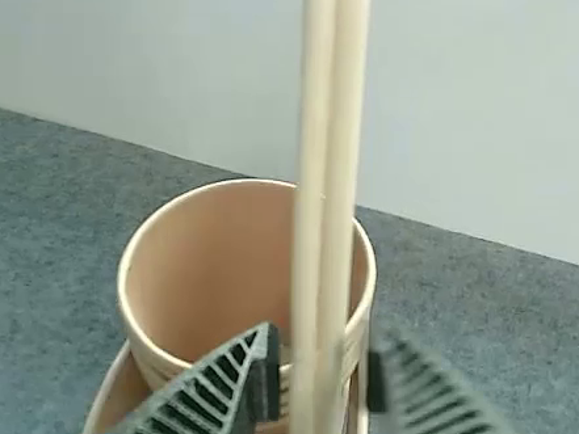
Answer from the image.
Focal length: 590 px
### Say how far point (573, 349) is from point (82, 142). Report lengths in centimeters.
I'd say 43.9 centimeters.

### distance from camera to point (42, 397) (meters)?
The camera is 0.346 meters from point (42, 397).

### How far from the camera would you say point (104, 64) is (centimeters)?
Depth: 51.5 centimeters.

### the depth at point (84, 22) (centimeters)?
Point (84, 22) sits about 49.9 centimeters away.

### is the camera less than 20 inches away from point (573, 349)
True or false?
True.

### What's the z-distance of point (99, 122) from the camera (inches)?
Estimated at 22.0 inches.

